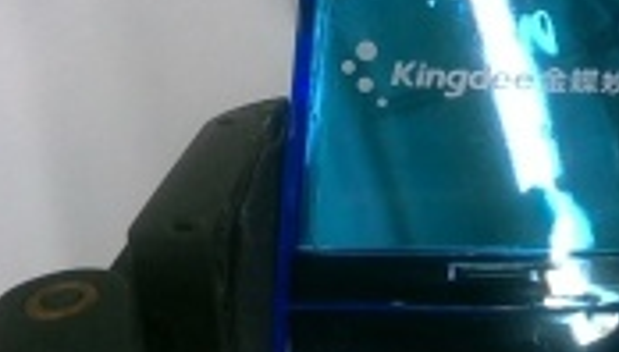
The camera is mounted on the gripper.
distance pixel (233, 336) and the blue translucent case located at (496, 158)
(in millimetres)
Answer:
approx. 31 millimetres
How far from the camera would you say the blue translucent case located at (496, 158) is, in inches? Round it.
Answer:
approx. 3 inches
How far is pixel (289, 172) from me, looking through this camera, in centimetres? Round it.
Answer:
approx. 8 centimetres
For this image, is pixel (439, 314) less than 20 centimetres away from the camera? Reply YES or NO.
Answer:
YES
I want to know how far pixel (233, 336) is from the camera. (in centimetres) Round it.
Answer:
approx. 7 centimetres
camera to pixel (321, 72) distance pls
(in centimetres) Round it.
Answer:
approx. 8 centimetres
